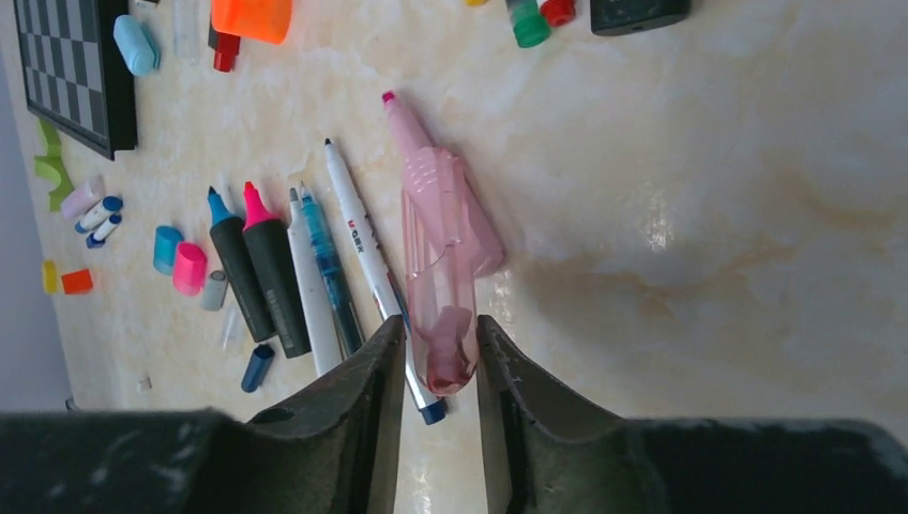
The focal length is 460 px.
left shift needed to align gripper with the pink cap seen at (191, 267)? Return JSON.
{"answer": true}

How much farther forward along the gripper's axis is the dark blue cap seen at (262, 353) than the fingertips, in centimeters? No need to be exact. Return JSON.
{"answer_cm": 6}

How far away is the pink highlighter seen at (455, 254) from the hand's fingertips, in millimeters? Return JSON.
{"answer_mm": 23}

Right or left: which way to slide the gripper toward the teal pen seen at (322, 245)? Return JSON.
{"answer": "left"}

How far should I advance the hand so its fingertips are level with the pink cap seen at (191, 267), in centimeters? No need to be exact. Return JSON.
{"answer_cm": 13}

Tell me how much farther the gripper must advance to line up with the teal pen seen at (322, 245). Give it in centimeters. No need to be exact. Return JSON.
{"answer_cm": 7}

